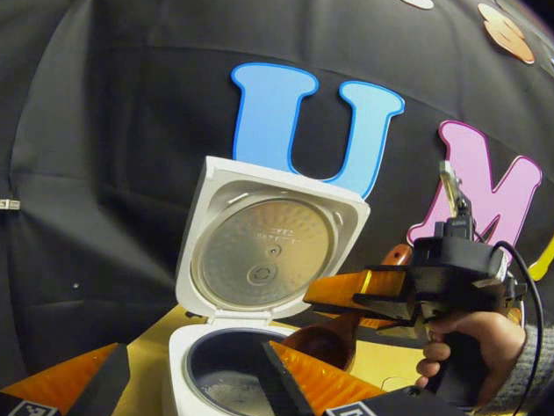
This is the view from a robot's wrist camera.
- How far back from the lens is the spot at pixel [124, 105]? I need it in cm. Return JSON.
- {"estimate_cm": 51.0}
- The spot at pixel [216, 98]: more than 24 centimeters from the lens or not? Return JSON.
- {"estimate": true}
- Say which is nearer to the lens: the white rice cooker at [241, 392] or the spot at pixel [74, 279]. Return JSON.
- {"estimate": "white rice cooker at [241, 392]"}
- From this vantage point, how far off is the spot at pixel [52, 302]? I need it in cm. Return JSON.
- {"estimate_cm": 49.7}
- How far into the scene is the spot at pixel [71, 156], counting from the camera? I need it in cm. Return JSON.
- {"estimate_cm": 50.2}
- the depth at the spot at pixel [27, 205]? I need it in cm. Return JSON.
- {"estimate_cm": 43.3}
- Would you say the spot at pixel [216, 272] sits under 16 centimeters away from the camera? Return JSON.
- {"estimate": false}
